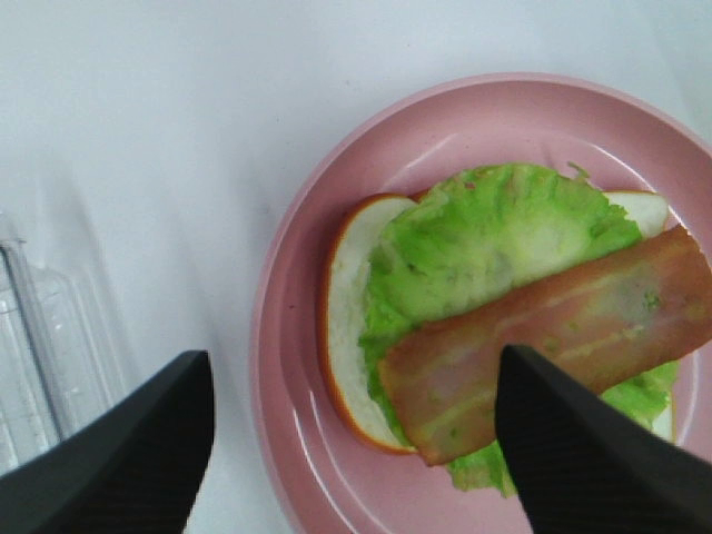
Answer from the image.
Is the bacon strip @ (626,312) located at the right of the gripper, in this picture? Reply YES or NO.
YES

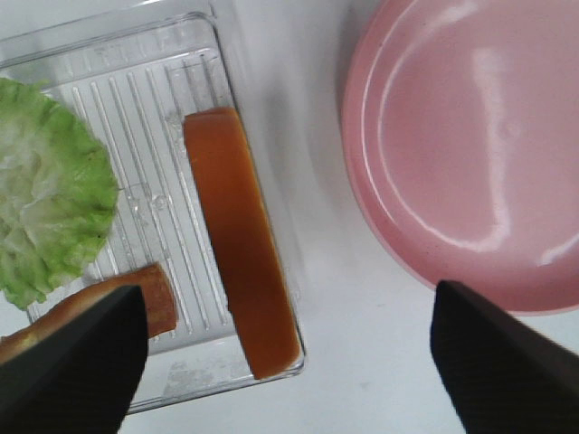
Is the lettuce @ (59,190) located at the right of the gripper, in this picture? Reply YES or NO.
NO

